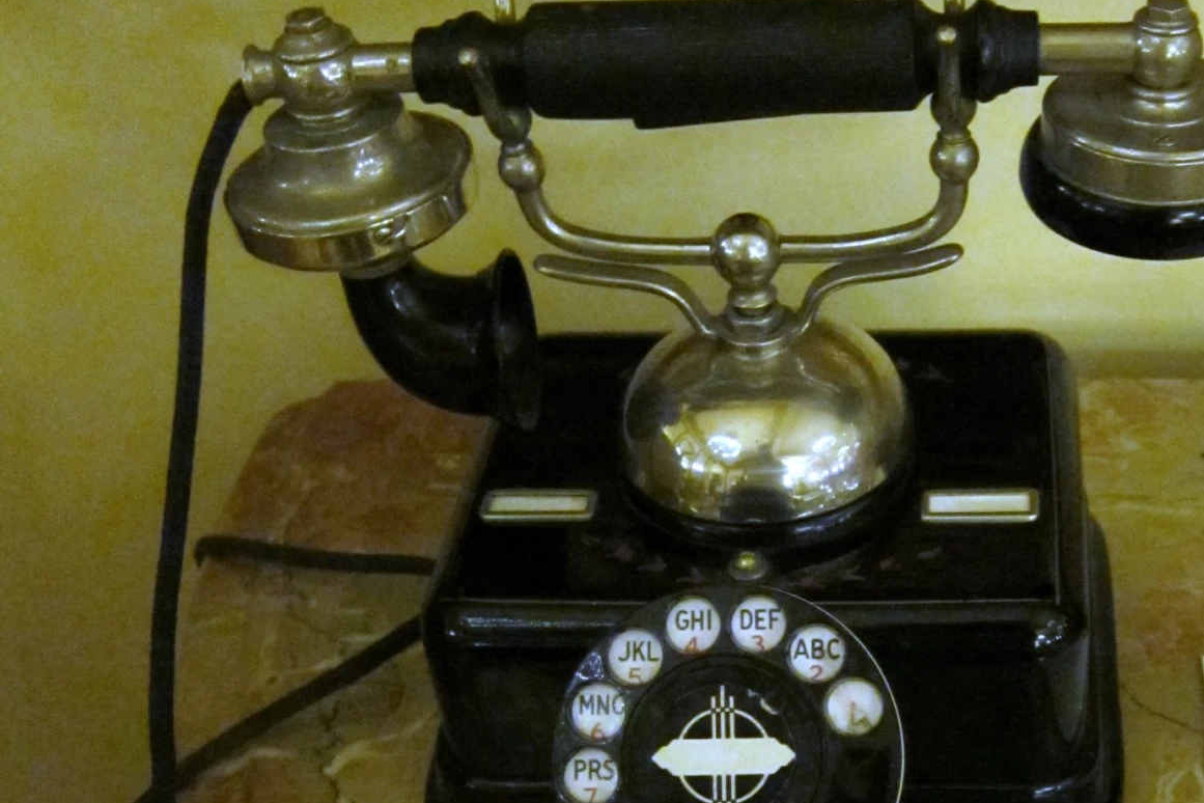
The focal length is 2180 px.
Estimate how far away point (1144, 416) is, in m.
0.64
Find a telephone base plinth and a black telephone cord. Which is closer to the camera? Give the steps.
Telephone base plinth: pixel (901, 589), depth ≈ 48.0 cm
Black telephone cord: pixel (166, 614), depth ≈ 53.0 cm
Comparison: 48.0 < 53.0
Answer: telephone base plinth
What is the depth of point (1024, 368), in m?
0.54
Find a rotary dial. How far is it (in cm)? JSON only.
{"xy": [729, 759], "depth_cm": 47.0}
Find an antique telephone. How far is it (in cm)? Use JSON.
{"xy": [752, 453], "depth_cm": 48.6}
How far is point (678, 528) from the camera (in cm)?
49.4
